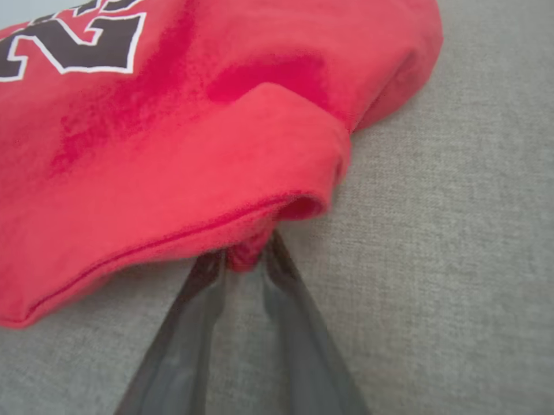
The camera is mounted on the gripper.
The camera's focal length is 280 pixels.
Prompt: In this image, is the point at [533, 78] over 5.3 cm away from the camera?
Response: Yep

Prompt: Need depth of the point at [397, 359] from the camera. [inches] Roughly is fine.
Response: 3 in

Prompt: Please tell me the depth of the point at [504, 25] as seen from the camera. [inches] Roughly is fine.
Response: 6 in

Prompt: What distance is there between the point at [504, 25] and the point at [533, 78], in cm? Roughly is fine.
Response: 5 cm

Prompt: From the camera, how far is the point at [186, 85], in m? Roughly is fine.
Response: 0.13 m

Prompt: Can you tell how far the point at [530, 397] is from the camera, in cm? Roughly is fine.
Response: 7 cm

